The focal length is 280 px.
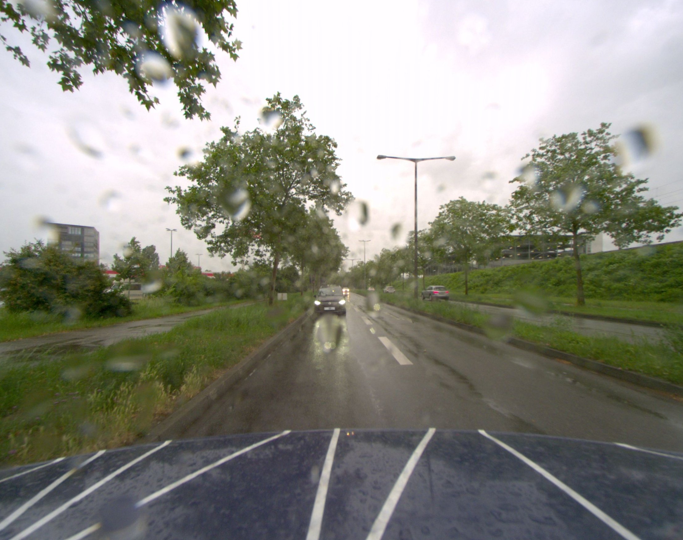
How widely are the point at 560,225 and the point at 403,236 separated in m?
31.0

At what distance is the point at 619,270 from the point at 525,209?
17435 mm

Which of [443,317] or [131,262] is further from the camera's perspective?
[131,262]

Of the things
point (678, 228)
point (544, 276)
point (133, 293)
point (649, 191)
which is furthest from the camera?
point (544, 276)

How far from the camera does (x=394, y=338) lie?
8687 mm

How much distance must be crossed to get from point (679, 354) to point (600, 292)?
2988 centimetres

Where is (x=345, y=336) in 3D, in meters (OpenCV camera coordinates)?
(0.14, 2.22, 9.25)

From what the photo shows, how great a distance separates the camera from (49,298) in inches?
452

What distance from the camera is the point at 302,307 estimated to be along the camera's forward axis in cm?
1604

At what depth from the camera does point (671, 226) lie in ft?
47.7

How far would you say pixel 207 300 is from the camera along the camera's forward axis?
2337cm

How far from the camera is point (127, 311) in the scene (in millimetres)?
13986

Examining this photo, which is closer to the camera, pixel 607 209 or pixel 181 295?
pixel 607 209

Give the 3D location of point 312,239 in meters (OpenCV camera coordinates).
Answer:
(-3.38, -3.38, 32.41)

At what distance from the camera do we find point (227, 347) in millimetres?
6928

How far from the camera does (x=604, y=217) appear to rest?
1529cm

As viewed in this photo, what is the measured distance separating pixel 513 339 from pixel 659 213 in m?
14.2

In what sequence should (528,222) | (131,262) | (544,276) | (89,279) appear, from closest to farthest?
(89,279)
(528,222)
(131,262)
(544,276)

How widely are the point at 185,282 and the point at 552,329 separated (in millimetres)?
22051

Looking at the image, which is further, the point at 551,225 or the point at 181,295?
the point at 181,295

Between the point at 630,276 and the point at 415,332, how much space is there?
30.7m

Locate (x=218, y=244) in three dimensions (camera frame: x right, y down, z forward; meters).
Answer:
(-7.21, -1.45, 16.43)

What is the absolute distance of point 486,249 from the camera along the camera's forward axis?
2722cm
